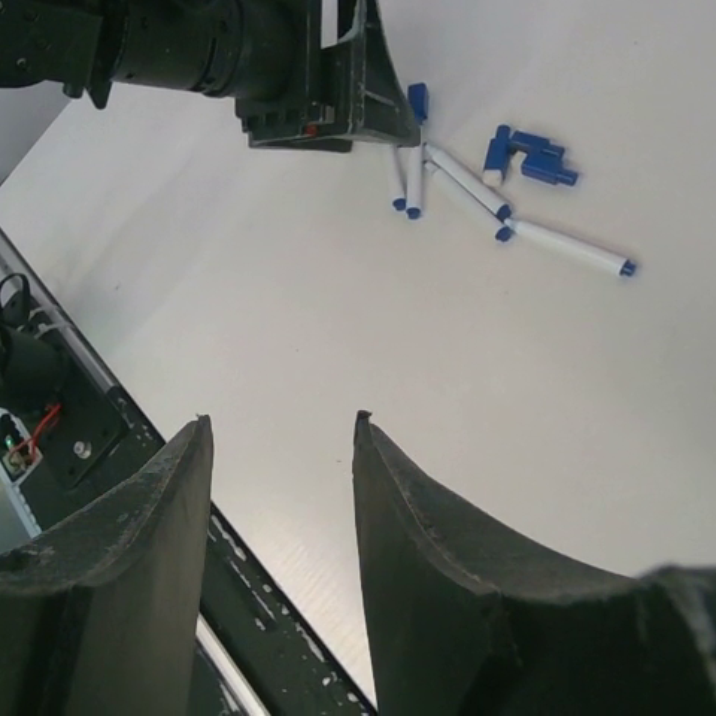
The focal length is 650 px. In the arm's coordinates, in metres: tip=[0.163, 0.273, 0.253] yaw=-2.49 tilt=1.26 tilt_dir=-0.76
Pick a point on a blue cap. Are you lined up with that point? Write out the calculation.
Blue cap: pixel (421, 115)
Where the gripper would land if lowered vertically: (485, 514)
Gap right in the image ≈ -0.017 m
Gap up in the image ≈ 0.278 m
Image right, in the arm's axes = (cos(yaw), sin(yaw)) = (cos(-2.49), sin(-2.49)) = (-0.795, -0.606)
Image up, in the arm's axes = (-sin(yaw), cos(yaw)) = (0.606, -0.795)
Move = gap right · image right + gap up · image up = -0.017 · (-0.795, -0.606) + 0.278 · (0.606, -0.795) = (0.182, -0.211) m
Goal = tip + move = (0.163, 0.273) + (0.182, -0.211) = (0.345, 0.062) m
Length of the move = √(0.182² + (-0.211)²) = 0.279 m
Lined up (within 0.02 m)? 0.279 ≥ 0.02, so no
